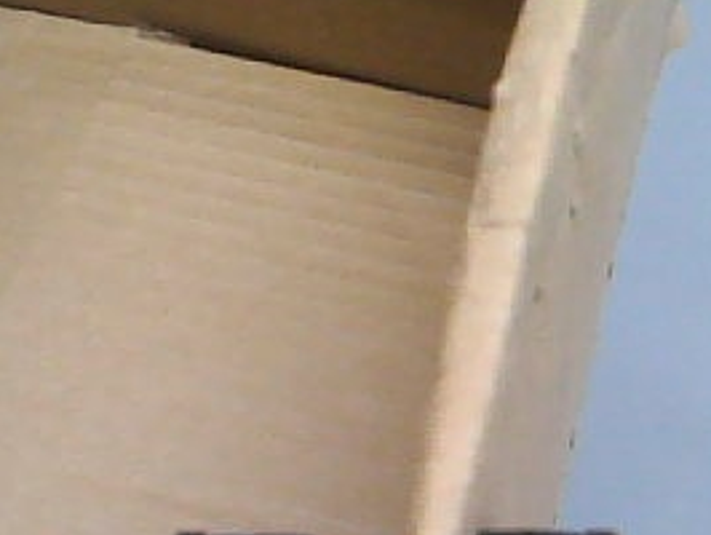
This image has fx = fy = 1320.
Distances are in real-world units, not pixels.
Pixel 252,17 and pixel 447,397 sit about 10 inches from each other.
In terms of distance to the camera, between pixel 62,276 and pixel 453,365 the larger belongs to pixel 62,276.
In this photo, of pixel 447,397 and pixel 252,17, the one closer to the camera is pixel 447,397.
